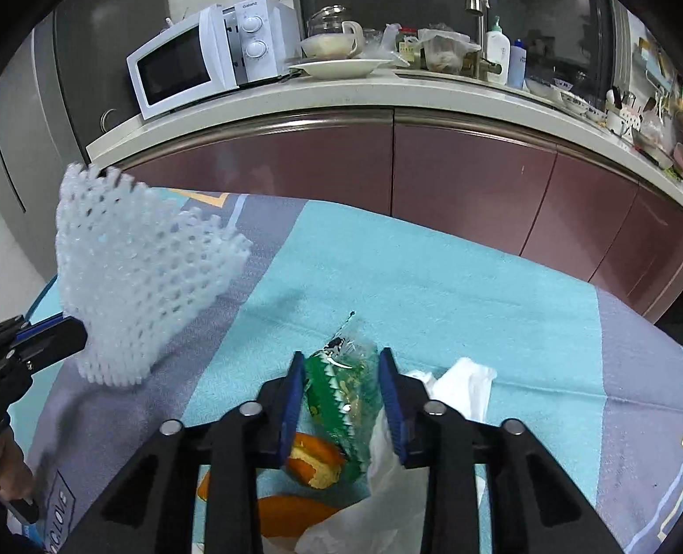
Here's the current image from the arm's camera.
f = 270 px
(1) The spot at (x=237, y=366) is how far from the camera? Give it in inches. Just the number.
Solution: 5.7
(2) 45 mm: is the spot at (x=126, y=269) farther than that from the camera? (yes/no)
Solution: Yes.
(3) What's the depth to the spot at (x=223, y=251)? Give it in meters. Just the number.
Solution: 0.126
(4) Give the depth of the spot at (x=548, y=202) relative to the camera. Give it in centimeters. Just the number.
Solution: 45.3
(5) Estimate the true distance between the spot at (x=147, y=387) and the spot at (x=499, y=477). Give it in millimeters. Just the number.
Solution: 196
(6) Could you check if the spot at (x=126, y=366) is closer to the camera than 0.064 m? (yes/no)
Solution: No.
